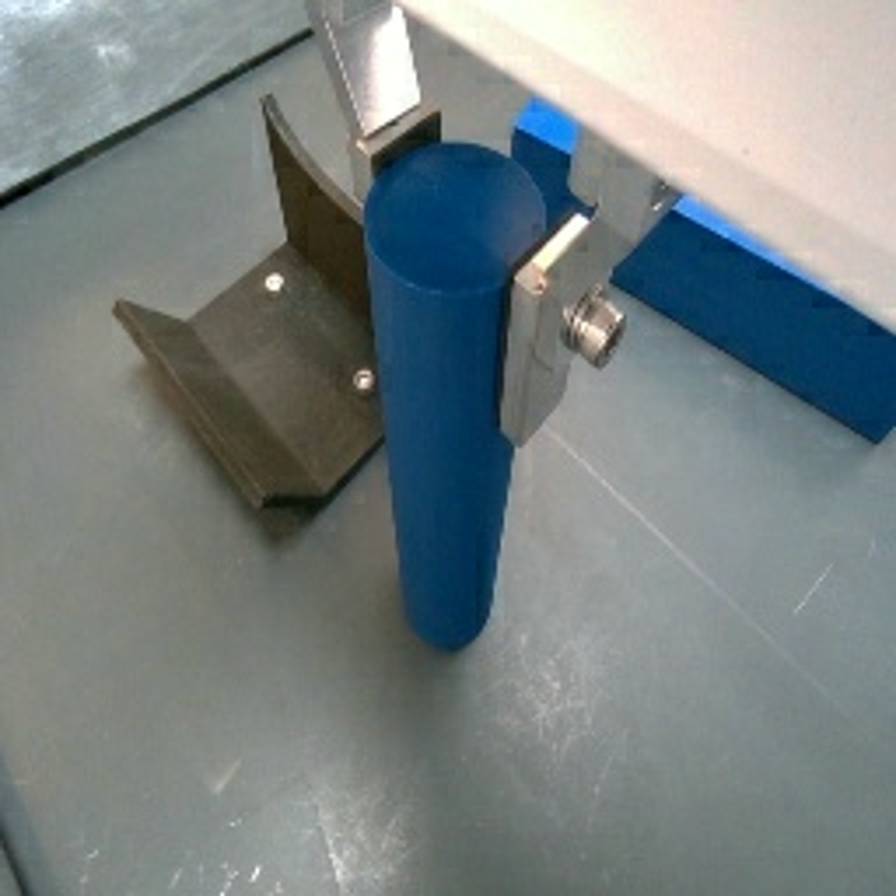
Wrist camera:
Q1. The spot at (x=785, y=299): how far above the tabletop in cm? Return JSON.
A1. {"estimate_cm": 4}

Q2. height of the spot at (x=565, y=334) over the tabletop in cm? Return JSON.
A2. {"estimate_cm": 14}

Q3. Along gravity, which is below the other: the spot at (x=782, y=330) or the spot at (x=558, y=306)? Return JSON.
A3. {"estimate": "spot at (x=782, y=330)"}

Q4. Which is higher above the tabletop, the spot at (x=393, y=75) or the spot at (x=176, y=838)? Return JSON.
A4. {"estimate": "spot at (x=393, y=75)"}

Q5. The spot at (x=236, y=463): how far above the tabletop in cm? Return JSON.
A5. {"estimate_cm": 4}

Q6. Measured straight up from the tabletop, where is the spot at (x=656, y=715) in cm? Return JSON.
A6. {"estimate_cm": 0}

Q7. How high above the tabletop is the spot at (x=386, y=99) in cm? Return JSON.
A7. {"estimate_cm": 16}

